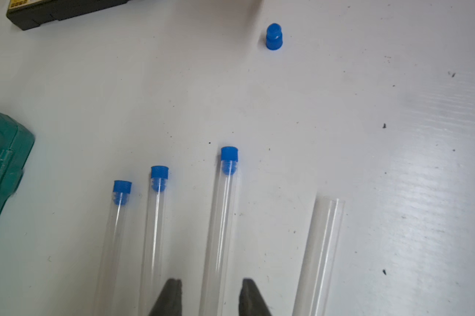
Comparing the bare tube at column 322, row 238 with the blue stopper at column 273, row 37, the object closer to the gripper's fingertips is the bare tube.
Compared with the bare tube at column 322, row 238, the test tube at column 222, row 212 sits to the left in the photo.
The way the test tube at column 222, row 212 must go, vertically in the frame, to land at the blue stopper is up.
